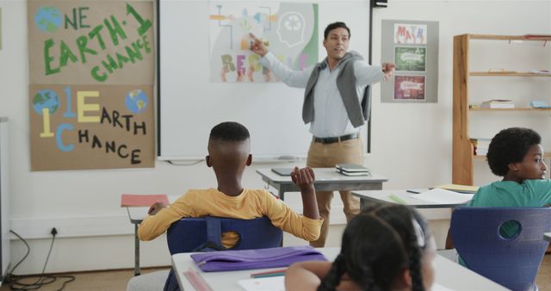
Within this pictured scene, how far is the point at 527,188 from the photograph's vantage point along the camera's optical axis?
2.46 m

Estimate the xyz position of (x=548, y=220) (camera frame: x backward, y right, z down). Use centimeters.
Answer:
(-215, 94, 26)

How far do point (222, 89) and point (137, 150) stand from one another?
2.47 ft

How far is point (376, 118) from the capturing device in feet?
16.0

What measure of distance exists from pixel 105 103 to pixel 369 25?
6.72ft

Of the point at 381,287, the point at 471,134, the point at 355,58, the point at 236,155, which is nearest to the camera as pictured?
the point at 381,287

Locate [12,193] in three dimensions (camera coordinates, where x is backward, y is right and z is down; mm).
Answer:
(-4230, -1783, 324)

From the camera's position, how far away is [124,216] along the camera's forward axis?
441 cm

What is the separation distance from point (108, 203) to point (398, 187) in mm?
2241

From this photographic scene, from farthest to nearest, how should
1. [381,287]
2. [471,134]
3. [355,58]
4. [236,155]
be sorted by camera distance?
1. [471,134]
2. [355,58]
3. [236,155]
4. [381,287]

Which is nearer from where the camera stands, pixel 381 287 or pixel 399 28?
pixel 381 287

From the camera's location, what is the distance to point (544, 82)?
519cm

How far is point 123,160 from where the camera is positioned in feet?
14.5

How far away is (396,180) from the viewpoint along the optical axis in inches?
196

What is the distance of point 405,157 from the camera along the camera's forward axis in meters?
4.98

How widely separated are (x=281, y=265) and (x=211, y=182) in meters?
3.09

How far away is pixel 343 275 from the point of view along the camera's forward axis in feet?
3.51

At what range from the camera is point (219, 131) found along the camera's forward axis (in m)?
2.21

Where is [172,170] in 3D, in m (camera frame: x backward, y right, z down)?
(-4.51, -0.74, 0.18)

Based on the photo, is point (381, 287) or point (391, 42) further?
point (391, 42)

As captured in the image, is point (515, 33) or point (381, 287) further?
point (515, 33)

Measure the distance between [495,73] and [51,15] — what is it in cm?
325

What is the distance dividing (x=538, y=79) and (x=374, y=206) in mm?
4648
